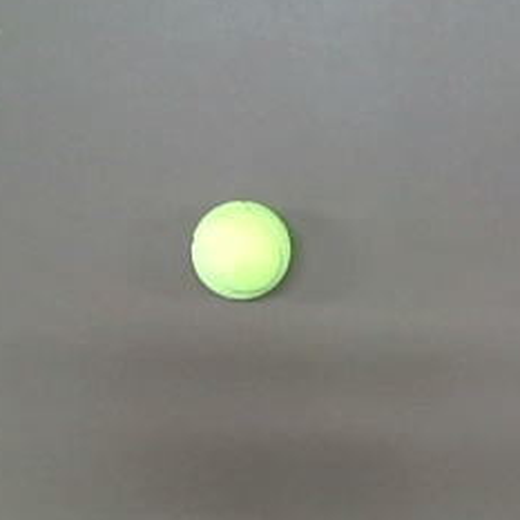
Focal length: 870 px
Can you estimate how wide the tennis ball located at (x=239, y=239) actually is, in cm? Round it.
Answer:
around 6 cm
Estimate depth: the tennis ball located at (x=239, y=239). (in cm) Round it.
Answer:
around 56 cm
